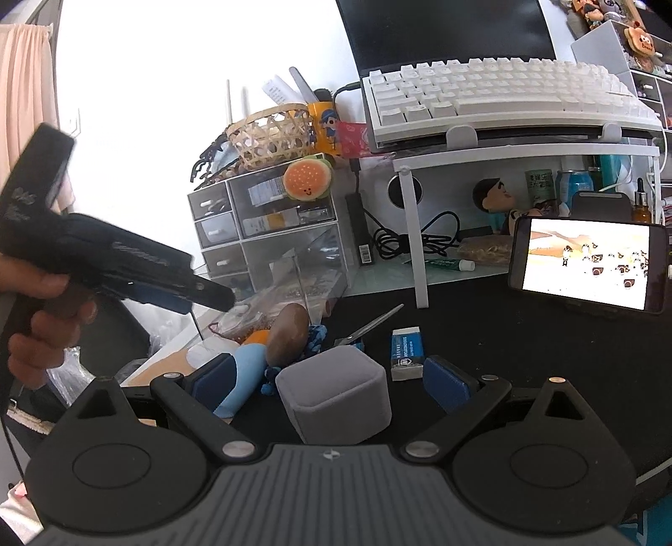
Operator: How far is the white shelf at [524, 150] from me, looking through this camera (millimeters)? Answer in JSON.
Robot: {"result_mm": 222}
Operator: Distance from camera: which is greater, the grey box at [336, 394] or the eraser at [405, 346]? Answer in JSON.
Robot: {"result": "eraser"}
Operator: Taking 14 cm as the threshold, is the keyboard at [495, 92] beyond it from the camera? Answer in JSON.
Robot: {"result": true}
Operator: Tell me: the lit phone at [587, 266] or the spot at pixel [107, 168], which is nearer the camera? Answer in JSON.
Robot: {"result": "lit phone at [587, 266]"}
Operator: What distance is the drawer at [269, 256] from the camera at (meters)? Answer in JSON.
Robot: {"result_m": 0.430}
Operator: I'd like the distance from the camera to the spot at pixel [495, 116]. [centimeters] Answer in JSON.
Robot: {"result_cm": 21.6}
